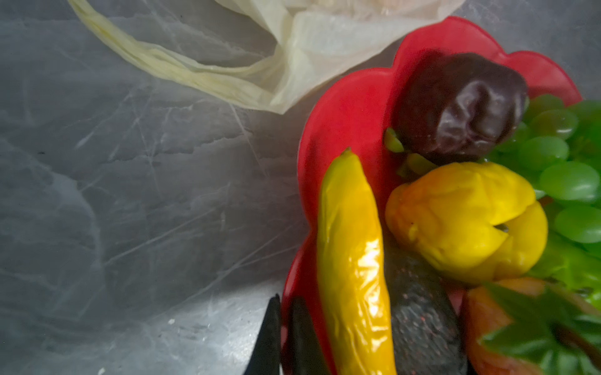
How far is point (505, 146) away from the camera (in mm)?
124

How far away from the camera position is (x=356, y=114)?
0.381 feet

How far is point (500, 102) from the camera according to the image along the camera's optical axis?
4.14 inches

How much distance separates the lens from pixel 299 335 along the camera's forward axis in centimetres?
6.6

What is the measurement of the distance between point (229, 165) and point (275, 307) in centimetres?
8.4

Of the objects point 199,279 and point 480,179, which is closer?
point 480,179

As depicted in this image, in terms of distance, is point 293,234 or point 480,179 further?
point 293,234

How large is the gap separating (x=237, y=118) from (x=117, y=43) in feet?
0.252

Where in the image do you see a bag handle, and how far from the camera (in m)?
(182, 71), 0.128 m

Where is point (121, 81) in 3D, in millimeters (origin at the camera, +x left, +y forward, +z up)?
(98, 121, 58)

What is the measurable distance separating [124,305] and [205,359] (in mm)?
54

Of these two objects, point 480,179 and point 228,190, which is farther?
point 228,190

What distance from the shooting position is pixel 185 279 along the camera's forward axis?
12.2 centimetres

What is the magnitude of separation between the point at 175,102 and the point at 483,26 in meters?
0.274

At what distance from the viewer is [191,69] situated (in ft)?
0.423

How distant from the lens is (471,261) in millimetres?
93

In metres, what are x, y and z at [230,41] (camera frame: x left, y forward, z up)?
(0.039, 0.135, 0.088)

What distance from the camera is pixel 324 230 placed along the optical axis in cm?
7.4
